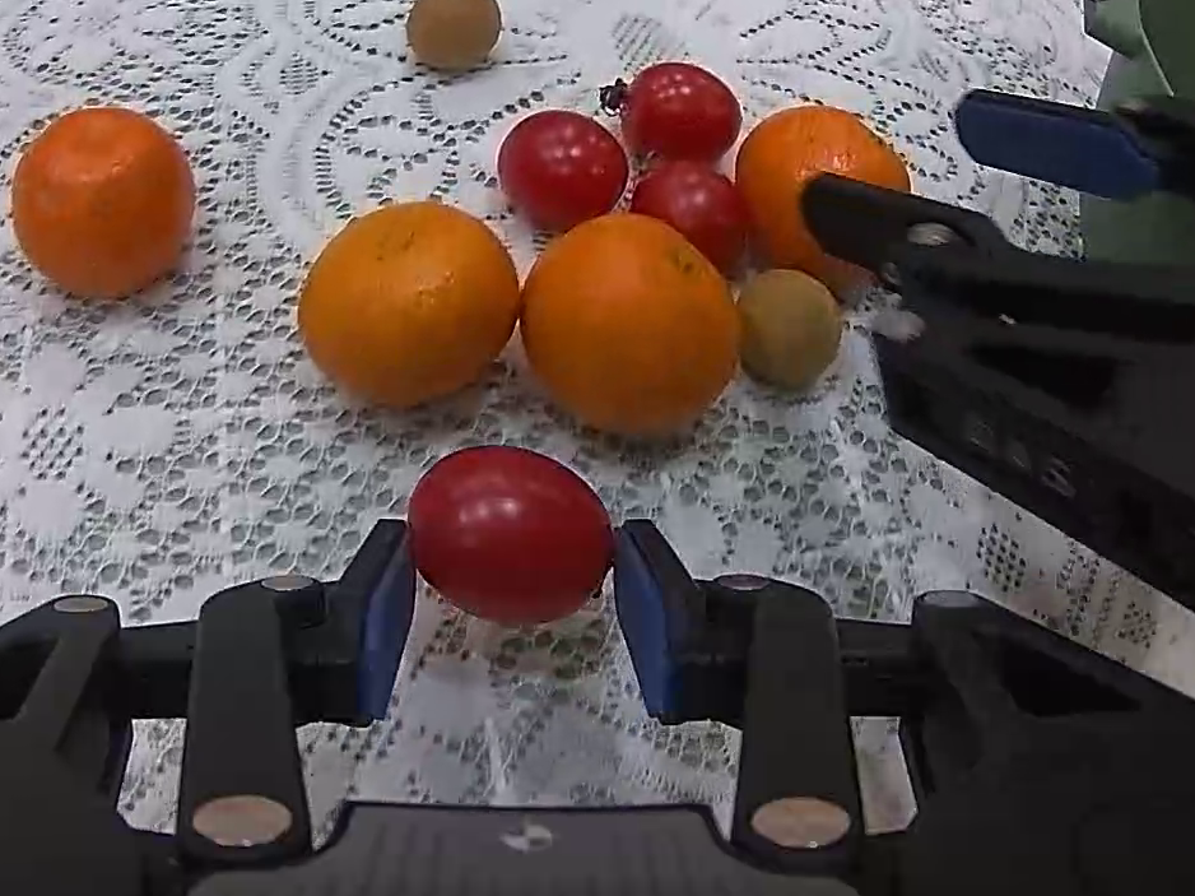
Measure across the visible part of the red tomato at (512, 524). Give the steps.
True span ≈ 2.7 cm
Endpoints: (477, 617), (539, 455)
Apparent span = √((539 - 477)² + (617 - 455)²) = 173 px
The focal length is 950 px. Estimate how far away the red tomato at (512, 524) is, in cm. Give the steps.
Distance = focal length × true span / apparent span = 950 × 2.7 / 173 = 14.8 cm
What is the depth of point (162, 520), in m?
0.184
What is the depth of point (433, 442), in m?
0.205
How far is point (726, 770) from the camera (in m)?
0.171
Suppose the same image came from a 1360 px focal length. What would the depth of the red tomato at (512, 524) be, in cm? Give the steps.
Distance = focal length × true span / apparent span = 1360 × 2.7 / 173 = 21.2 cm
